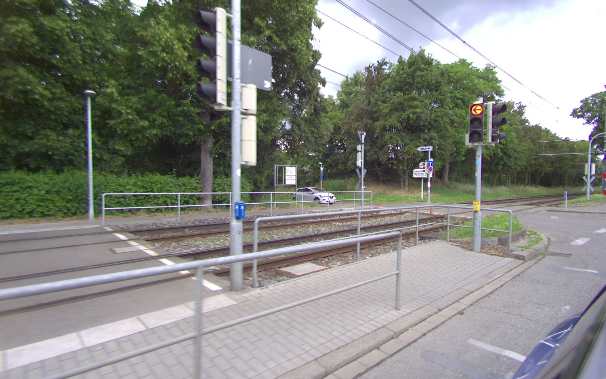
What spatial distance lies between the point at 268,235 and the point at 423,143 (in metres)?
25.0

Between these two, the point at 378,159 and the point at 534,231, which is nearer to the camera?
the point at 534,231

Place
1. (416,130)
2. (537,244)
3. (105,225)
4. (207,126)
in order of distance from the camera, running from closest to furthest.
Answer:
1. (537,244)
2. (105,225)
3. (207,126)
4. (416,130)

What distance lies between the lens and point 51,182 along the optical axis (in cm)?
1025

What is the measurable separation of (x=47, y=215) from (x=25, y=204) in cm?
69

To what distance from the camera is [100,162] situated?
12.1 meters

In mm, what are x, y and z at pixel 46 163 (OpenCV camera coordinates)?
(-8634, -743, 10703)

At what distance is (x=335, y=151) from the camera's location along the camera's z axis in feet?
134

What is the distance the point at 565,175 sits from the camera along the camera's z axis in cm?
7904

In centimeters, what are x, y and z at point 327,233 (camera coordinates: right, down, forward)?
(81, 133, 903)

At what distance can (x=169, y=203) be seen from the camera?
12.8m

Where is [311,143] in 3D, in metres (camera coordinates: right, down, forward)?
(0.83, -2.63, 20.27)

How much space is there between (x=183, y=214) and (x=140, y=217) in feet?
5.23

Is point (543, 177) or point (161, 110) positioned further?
point (543, 177)

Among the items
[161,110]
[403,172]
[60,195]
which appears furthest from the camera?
[403,172]

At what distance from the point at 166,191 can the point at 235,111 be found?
9.93 metres

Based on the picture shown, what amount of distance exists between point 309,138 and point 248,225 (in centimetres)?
1157

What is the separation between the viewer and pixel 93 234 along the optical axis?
7825 mm

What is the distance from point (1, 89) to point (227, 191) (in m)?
8.22

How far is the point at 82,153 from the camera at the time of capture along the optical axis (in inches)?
440

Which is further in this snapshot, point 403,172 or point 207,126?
point 403,172

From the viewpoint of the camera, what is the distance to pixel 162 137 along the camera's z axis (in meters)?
15.3

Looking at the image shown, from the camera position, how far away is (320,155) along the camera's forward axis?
39.1 meters
